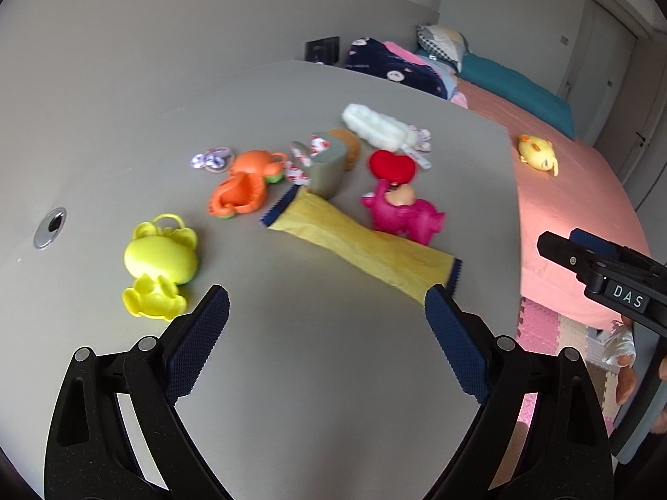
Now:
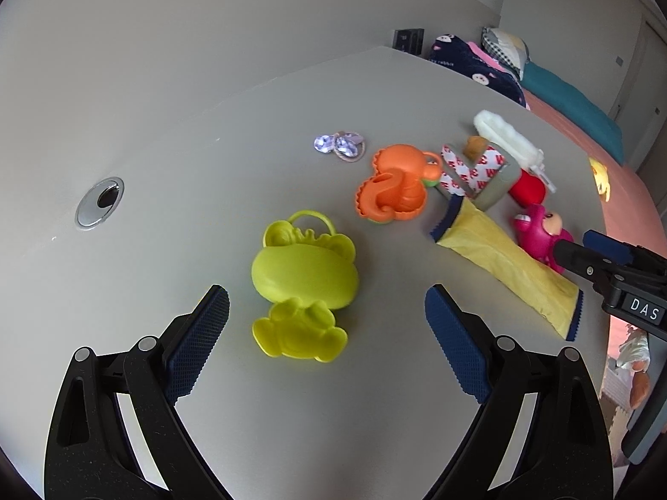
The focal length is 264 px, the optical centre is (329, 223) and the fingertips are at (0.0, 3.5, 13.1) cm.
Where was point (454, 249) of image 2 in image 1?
[287, 231]
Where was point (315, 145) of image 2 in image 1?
[191, 163]
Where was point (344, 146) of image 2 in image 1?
[211, 160]
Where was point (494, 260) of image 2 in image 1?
[323, 237]
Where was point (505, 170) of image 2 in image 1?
[323, 153]
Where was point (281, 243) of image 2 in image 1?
[143, 236]
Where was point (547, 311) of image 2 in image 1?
[398, 282]
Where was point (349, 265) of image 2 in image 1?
[190, 250]
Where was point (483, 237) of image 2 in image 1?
[306, 217]
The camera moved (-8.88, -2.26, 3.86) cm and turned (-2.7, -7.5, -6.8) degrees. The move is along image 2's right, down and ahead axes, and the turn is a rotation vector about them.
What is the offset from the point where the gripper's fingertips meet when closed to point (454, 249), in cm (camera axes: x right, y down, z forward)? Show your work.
Match in image 1: (287, 231)
Lens distortion: too large to triangulate
Depth ≈ 16.1 cm
Right of the camera ≈ 8.3 cm
Down from the camera ≈ 1.8 cm
Offset = (right, down, depth) - fingertips = (8.3, 1.8, 16.1) - (0.0, 3.5, 13.1) = (8.3, -1.7, 3.0) cm
Is that point where the fingertips would close? no
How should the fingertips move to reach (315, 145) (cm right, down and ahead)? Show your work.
Match in image 1: (191, 163)
Lens distortion: too large to triangulate
Depth ≈ 21.2 cm
Right of the camera ≈ -1.2 cm
Down from the camera ≈ -6.4 cm
Offset = (right, down, depth) - fingertips = (-1.2, -6.4, 21.2) - (0.0, 3.5, 13.1) = (-1.2, -9.9, 8.1) cm
Is that point where the fingertips would close? no
